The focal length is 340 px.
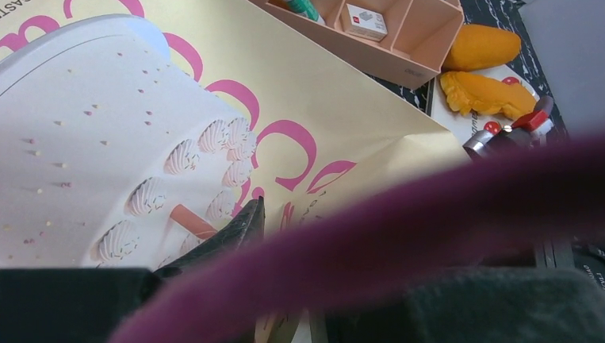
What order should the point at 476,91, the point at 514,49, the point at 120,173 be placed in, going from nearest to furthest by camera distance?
the point at 120,173, the point at 476,91, the point at 514,49

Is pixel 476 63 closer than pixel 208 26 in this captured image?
No

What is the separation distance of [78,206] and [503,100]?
0.559 metres

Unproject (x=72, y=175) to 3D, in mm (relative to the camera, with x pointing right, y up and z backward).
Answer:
(-91, -2, -131)

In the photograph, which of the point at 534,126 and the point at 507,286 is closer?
the point at 507,286

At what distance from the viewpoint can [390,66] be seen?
42.3 centimetres

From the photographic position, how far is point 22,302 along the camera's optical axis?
0.101ft

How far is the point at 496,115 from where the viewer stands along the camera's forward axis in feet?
1.809

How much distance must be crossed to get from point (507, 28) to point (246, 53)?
0.736m

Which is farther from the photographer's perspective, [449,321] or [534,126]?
[534,126]

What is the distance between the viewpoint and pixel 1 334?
0.096 feet

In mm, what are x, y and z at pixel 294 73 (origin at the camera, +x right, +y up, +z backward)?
(-4, 51, -178)

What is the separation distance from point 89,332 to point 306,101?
0.518ft

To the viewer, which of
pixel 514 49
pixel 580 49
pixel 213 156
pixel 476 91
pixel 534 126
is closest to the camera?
pixel 213 156

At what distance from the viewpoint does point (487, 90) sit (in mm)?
498

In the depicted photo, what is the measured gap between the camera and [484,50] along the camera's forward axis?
1.630ft

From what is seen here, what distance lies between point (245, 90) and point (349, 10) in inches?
10.35

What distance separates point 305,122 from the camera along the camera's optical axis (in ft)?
0.588

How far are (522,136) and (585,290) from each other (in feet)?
0.775

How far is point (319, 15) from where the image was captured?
0.375 meters

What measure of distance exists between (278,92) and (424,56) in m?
0.355

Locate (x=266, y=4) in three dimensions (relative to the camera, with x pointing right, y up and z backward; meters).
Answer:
(-0.036, 0.161, -0.328)

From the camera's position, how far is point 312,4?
359 mm
